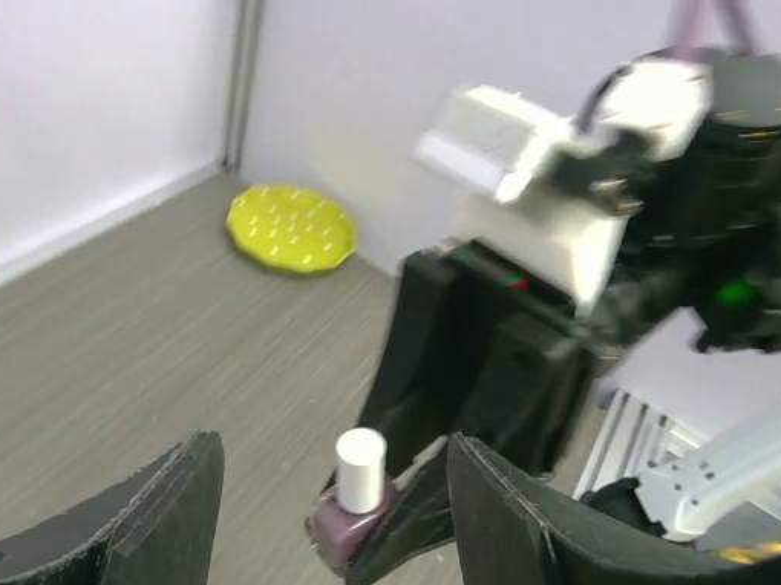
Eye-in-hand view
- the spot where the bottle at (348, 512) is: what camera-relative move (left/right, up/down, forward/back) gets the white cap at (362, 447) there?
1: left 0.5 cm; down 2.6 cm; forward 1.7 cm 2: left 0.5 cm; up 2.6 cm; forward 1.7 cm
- 1
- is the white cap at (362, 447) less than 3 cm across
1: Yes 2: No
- 1
